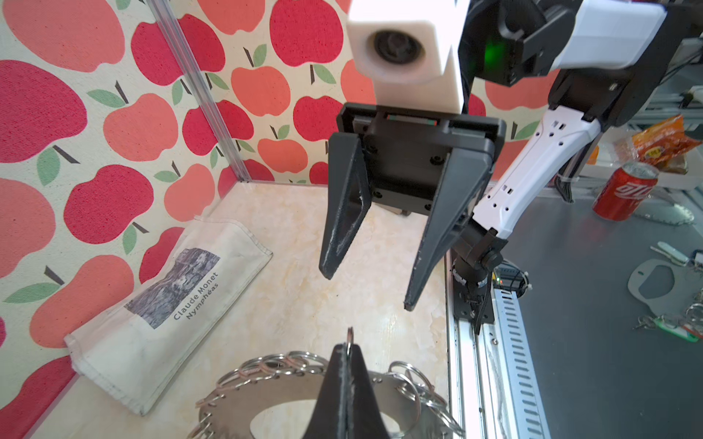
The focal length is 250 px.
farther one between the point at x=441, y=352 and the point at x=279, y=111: The point at x=279, y=111.
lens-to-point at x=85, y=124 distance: 52.2 centimeters.
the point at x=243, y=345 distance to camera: 49.7 centimeters.
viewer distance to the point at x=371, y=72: 11.1 centimeters.
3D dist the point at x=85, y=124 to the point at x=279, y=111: 43.4 centimeters.
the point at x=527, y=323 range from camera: 45.2 centimeters.
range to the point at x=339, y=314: 51.3 centimeters.
